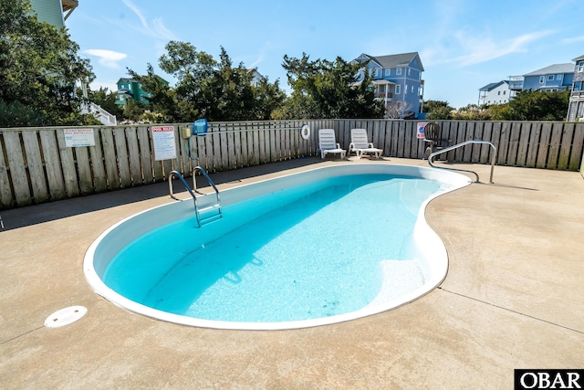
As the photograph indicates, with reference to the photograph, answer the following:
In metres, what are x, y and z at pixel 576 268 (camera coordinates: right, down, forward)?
(2.47, 0.63, 2.69)

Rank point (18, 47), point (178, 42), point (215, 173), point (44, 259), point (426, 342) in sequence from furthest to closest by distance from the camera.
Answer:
point (178, 42)
point (18, 47)
point (215, 173)
point (44, 259)
point (426, 342)

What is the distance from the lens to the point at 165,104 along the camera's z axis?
1466cm

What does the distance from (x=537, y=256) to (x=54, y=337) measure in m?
3.91

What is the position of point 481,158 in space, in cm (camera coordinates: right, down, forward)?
(529, -102, 864)

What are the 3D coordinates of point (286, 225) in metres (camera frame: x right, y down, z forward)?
(-0.09, 0.52, 5.36)

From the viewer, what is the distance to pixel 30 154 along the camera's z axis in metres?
4.75

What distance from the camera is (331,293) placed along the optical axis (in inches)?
130

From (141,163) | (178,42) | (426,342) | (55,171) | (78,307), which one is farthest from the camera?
(178,42)

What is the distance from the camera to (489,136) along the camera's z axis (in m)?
8.43

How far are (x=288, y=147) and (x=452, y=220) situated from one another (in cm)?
641

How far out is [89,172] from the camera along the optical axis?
5.42 m

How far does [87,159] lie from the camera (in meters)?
5.35

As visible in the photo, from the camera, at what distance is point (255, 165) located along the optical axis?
8.61 m

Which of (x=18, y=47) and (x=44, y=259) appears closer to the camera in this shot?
(x=44, y=259)

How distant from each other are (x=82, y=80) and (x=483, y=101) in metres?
77.3

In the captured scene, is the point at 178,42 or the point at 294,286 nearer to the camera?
the point at 294,286

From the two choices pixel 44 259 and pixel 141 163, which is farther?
pixel 141 163

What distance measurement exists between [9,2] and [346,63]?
13.1 m

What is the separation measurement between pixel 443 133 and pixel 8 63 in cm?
1270

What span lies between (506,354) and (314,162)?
7.80 metres

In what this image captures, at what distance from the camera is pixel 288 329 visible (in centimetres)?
192

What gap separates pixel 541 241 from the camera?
3250mm
